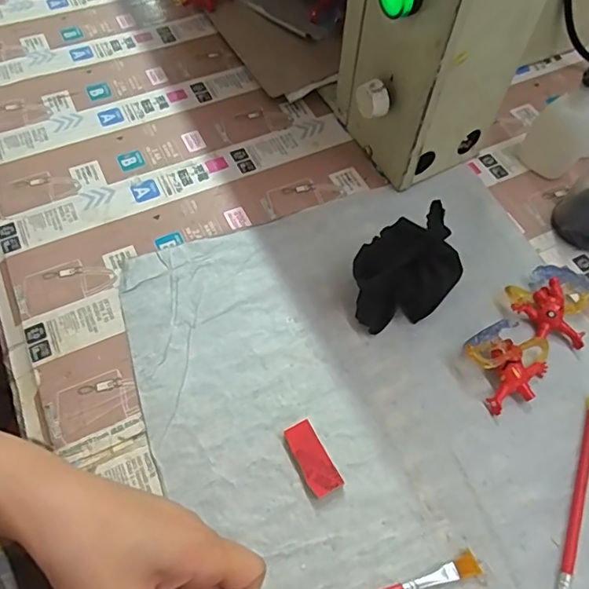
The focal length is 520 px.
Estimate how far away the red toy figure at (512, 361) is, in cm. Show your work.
Opposite edges: (494, 323), (529, 401)
True span: about 5.5 cm
Apparent span = sqrt((529 - 494)^2 + (401 - 323)^2) = 85 px
Distance = focal length * true span / apparent span = 520 * 5.5 / 85 = 33.6 cm
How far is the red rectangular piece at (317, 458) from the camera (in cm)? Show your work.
Opposite edges: (292, 425), (331, 492)
True span: about 4.6 cm
Apparent span = sqrt((331 - 292)^2 + (492 - 425)^2) = 78 px
Distance = focal length * true span / apparent span = 520 * 4.6 / 78 = 30.7 cm
